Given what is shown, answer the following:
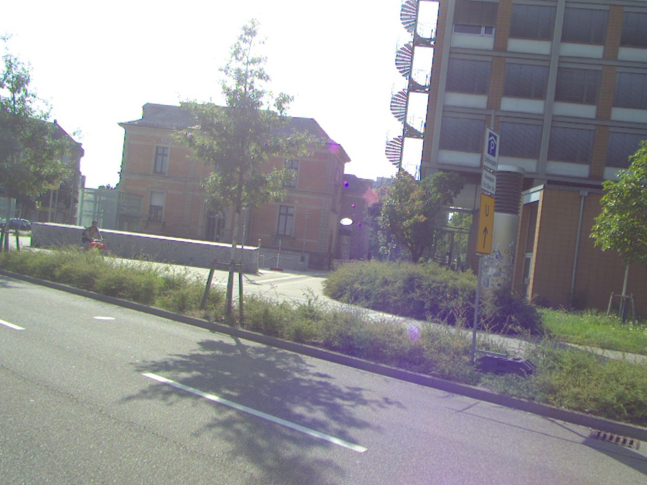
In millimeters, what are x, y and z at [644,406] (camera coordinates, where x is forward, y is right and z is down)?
(6117, 4164, 2042)

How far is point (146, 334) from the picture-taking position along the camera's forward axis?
8611 mm

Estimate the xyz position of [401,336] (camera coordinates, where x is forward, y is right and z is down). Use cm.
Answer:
(819, 129, 149)

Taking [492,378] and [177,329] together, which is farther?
[177,329]

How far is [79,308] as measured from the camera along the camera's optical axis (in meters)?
10.7

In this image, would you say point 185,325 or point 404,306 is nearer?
point 185,325

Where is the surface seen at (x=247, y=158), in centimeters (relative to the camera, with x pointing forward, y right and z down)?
(1065, -152, -165)

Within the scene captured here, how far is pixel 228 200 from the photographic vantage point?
10862 mm

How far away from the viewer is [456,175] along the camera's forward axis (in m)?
28.2

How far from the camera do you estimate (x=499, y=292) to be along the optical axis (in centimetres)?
1307

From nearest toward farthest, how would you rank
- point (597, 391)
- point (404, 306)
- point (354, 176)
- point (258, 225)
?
point (597, 391) < point (404, 306) < point (258, 225) < point (354, 176)

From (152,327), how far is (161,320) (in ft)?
2.68

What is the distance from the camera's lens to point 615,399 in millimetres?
6085

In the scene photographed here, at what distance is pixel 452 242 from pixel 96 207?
26346mm

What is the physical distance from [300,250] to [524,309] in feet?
111

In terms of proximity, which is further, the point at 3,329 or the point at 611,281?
the point at 611,281

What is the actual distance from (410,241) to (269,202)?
17812 mm

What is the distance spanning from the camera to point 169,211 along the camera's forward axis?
48391mm

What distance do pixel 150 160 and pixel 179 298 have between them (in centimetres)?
4089

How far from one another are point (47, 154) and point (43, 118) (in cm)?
116

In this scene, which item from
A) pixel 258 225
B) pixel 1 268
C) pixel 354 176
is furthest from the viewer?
pixel 354 176

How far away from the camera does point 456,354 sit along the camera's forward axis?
7.90 metres

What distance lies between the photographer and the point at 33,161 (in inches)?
735
